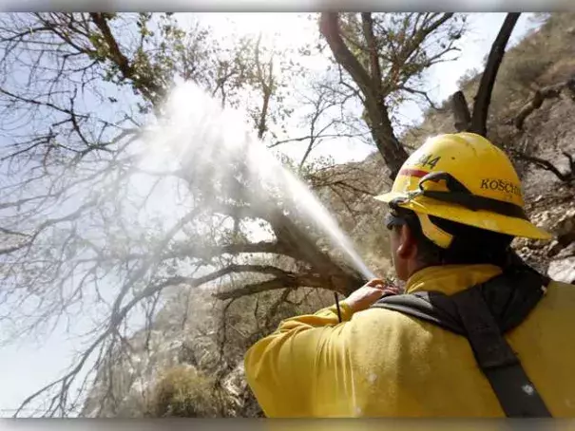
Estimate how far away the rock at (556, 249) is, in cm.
346.3
